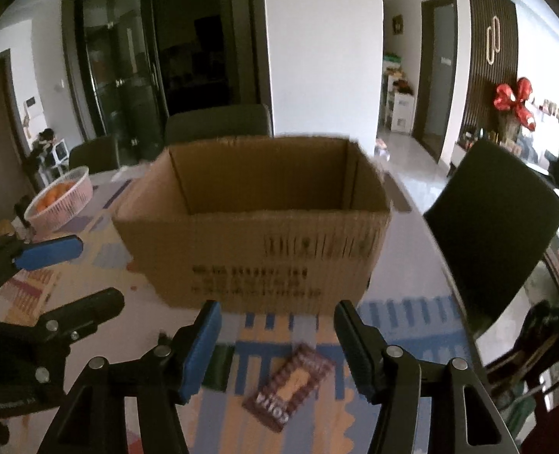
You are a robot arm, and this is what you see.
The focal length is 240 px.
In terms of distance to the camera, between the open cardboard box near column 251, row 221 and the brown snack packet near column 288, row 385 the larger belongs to the brown snack packet.
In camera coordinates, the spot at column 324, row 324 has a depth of 24.8 cm.
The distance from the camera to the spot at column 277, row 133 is 131.6 cm.
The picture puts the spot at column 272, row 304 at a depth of 24.0 cm.
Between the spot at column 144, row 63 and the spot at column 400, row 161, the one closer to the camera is the spot at column 144, row 63.
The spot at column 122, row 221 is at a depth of 16.8 cm.
